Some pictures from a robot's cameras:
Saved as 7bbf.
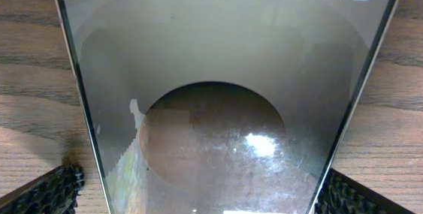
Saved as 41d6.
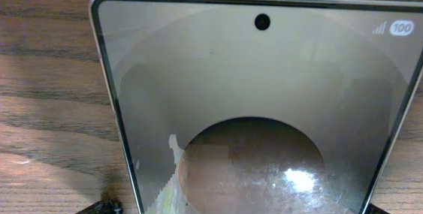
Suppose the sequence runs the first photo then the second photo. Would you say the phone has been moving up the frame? No.
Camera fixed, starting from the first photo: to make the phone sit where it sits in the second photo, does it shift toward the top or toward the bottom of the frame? Toward the bottom.
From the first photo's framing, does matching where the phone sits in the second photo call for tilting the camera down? No.
